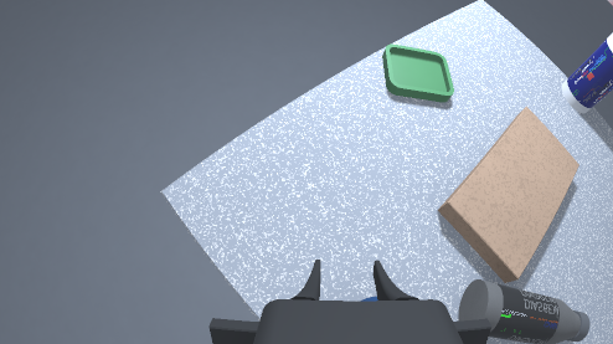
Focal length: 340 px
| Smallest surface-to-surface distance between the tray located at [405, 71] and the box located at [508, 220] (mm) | 70 |
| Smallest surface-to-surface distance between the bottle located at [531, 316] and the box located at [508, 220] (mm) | 10 |
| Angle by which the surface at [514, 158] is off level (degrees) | 0 |
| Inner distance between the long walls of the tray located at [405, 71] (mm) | 56 |
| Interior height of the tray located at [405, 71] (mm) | 8 |
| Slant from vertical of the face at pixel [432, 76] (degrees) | 90 |
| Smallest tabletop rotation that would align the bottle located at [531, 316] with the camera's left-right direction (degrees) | 16 |
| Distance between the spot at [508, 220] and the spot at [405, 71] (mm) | 191 |
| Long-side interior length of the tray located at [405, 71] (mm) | 66 |
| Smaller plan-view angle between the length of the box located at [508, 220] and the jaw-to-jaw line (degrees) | 45 |
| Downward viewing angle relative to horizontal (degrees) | 64 |
